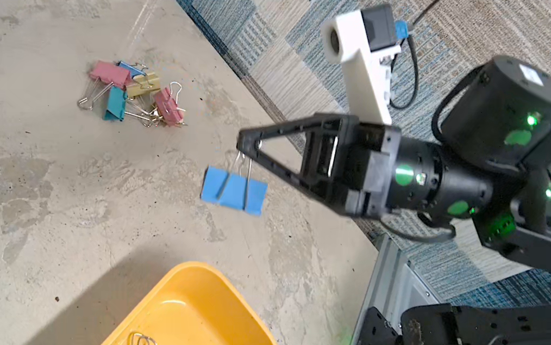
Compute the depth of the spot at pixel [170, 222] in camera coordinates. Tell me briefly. Roughly 17.9 inches.
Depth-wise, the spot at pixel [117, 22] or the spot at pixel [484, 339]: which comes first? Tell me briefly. I'd say the spot at pixel [484, 339].
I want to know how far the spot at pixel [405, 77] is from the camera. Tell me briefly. The depth is 26.2 inches.
